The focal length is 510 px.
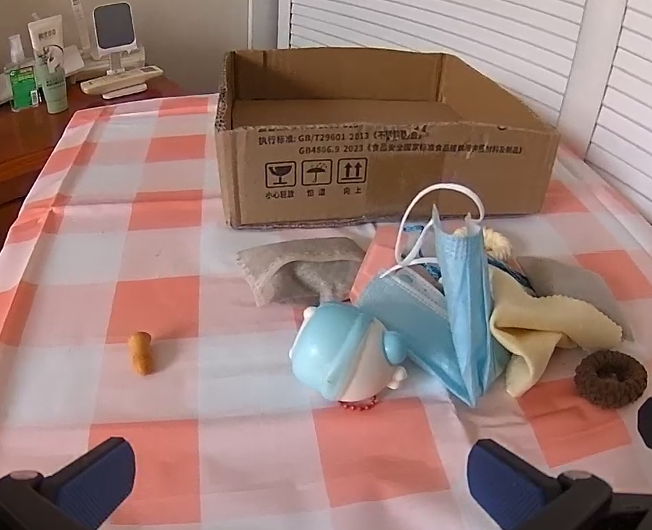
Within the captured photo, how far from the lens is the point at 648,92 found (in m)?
0.463

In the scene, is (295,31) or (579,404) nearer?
(579,404)

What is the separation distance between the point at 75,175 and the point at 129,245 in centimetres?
12.9

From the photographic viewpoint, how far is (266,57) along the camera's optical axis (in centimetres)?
52.2

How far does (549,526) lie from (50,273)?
33.5cm

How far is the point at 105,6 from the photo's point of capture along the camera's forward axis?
0.704m

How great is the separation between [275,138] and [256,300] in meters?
0.105

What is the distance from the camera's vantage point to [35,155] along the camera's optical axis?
593 mm

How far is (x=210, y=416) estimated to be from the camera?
0.238 meters

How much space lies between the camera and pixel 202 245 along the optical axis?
13.80 inches

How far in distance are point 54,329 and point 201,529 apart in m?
0.160

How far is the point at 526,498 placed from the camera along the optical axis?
98mm

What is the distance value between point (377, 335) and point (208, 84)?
1.058 m

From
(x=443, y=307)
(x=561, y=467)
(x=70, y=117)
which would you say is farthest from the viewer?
(x=70, y=117)

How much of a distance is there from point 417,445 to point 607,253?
254 millimetres

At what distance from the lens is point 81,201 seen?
0.380 metres

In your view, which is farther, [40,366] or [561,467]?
[40,366]

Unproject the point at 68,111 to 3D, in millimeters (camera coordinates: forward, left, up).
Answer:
(702, 394, 249)

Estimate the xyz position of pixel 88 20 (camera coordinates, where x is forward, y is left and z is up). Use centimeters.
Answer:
(87.2, 46.6, 50.7)

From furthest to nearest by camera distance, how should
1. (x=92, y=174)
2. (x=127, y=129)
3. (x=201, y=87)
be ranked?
(x=201, y=87) > (x=127, y=129) > (x=92, y=174)

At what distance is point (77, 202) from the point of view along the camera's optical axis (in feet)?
1.244

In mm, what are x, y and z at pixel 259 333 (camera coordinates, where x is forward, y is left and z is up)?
(286, 38, -38)

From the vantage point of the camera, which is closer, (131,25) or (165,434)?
(165,434)
